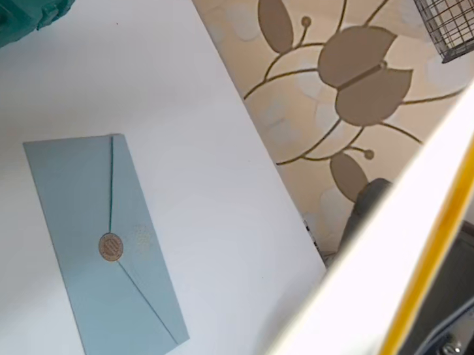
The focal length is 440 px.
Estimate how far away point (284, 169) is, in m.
0.809
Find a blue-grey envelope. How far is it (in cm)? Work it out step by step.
Pixel: (123, 301)
Edge pixels: (59, 265), (155, 236)
Size in the image = sqrt((155 - 59)**2 + (265 - 236)**2) = 100 px
Actual size ~ 10.1 cm
Distance from the camera = focal length * actual size / size in the image = 440 * 10.1 / 100 = 44.4 cm
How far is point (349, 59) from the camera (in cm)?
70.1
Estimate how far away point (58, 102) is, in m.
0.437
